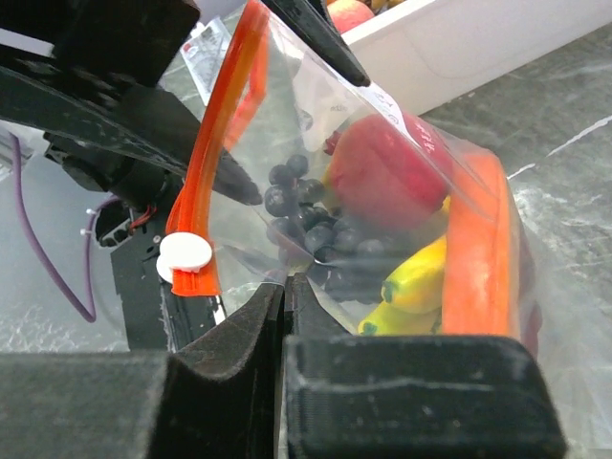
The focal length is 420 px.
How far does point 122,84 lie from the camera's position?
0.533ft

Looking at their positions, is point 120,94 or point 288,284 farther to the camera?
point 120,94

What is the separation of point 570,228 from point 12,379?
0.37 m

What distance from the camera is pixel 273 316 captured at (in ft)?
0.32

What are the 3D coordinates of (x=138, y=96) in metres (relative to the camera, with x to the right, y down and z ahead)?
(-0.067, -0.053, 0.164)

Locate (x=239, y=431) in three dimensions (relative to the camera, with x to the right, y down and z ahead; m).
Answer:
(-0.009, 0.027, 0.056)

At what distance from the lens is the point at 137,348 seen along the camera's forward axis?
440mm

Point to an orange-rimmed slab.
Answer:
(474, 251)

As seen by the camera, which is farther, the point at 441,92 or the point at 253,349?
the point at 441,92

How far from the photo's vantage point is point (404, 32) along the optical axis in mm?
309

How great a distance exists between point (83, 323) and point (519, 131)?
1.697 feet

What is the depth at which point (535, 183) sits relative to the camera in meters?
0.35

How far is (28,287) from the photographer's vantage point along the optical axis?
571 mm

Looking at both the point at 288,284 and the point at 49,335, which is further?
the point at 49,335

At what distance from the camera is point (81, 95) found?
0.455 ft

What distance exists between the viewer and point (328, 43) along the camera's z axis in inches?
5.27

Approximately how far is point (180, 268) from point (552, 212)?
318 mm

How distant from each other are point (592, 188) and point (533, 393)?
1.221 feet
